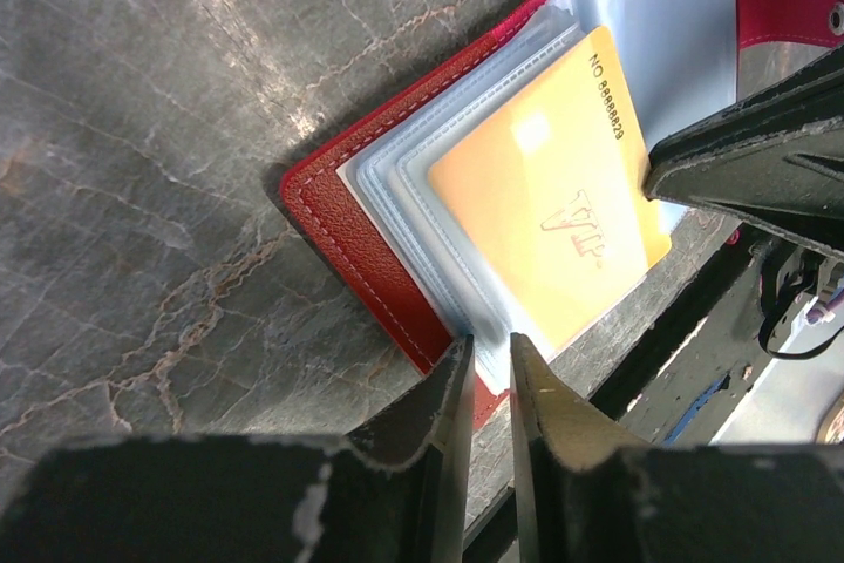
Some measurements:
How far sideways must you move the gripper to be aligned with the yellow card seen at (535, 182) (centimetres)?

right: 1.2 cm

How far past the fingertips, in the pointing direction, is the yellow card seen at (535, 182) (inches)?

0.8 in

